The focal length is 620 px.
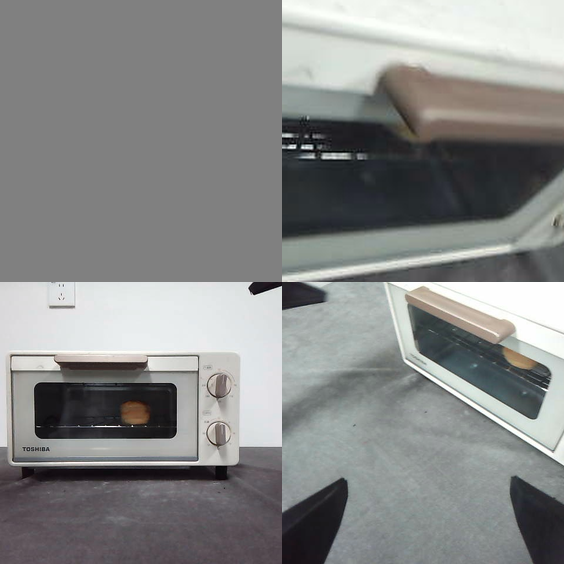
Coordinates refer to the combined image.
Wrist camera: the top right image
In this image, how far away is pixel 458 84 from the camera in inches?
8.91

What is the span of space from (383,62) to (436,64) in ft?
0.074

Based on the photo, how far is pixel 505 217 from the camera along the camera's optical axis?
0.412 meters

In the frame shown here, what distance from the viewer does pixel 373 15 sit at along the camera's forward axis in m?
0.200

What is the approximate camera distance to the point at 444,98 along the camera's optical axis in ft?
0.698

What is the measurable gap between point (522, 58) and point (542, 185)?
0.157 m

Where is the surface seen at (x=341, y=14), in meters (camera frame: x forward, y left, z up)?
(0.190, 0.024, 0.038)

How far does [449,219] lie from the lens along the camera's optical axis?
15.19 inches

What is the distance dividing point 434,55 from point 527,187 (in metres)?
0.197

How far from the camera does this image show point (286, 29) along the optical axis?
181 mm

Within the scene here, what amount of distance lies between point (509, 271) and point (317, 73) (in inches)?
13.10

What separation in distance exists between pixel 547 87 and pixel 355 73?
9.6 cm

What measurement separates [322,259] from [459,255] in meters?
0.121

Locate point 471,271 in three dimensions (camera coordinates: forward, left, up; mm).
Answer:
(466, -36, -99)

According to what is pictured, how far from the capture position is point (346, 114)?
0.742 ft

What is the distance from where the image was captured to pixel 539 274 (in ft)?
1.672

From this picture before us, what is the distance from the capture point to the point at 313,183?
393mm

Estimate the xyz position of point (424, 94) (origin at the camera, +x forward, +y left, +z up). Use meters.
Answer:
(0.208, 0.000, 0.015)
